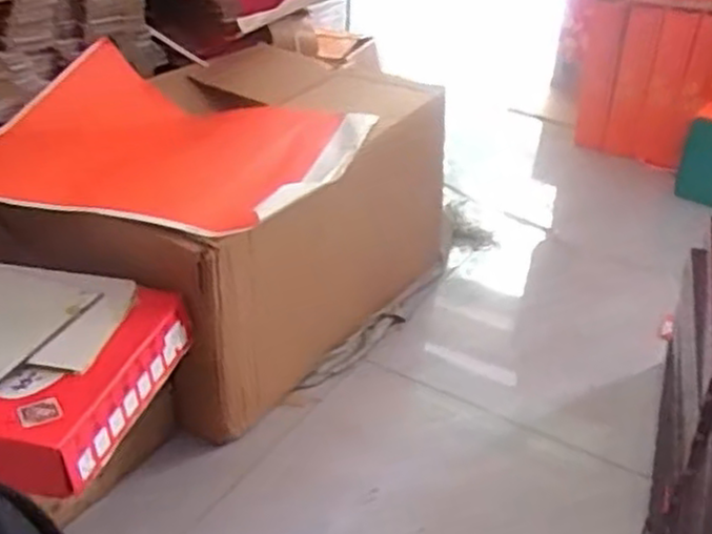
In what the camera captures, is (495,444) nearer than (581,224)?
Yes

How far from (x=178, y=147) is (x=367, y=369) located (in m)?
0.485

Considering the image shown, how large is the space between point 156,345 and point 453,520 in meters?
0.469

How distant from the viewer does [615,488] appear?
1158 mm

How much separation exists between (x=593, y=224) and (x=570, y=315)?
1.403 ft

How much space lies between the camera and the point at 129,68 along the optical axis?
1438mm

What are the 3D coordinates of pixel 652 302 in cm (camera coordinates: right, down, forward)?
(57.2, 6.8, 151.6)

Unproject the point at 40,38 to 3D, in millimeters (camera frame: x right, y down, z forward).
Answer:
(-513, -372, 1321)

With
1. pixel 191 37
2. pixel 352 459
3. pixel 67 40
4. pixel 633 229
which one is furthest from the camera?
pixel 633 229

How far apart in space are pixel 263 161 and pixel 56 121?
350 mm

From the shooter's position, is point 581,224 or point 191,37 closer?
point 191,37

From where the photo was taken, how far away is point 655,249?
1.684 meters

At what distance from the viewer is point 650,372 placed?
134.1 centimetres

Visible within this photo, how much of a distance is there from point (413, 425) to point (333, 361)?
0.590 feet

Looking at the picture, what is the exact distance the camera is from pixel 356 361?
1363 millimetres

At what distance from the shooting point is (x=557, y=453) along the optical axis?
121.9cm

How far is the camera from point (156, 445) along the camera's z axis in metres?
1.160

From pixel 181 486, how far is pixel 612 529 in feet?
1.958

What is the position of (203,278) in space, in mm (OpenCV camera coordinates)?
(-195, 14, 1033)

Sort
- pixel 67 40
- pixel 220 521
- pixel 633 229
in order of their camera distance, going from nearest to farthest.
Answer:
1. pixel 220 521
2. pixel 67 40
3. pixel 633 229

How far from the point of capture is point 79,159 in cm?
130.2

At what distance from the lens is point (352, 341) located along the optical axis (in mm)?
1389

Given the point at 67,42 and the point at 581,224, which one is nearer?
the point at 67,42
